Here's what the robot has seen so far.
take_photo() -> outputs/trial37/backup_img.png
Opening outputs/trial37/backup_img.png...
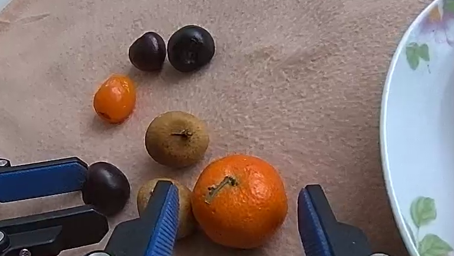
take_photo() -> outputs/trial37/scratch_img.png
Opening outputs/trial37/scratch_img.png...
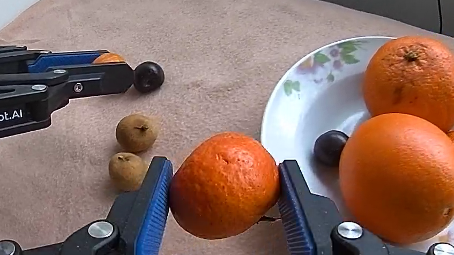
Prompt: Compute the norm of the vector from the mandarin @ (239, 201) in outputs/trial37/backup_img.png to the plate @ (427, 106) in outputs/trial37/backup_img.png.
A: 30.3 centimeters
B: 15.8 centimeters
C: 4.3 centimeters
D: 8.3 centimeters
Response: D

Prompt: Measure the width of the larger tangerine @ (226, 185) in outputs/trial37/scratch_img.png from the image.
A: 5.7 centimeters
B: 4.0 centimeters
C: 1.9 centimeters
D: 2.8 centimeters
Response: B

